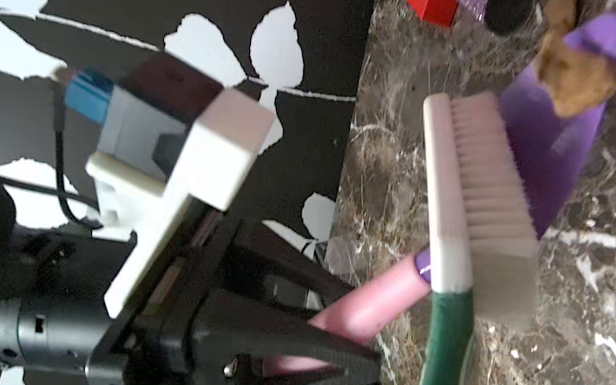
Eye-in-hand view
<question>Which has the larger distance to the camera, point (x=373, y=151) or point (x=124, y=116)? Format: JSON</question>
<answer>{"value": "point (x=373, y=151)"}</answer>
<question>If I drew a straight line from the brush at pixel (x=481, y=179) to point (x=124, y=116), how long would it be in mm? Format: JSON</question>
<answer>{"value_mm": 116}</answer>
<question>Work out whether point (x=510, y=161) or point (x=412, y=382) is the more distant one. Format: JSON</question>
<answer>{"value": "point (x=412, y=382)"}</answer>
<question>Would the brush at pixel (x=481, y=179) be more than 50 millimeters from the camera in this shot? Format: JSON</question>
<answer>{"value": true}</answer>
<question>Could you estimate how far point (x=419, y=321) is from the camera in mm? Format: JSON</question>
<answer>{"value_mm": 388}</answer>
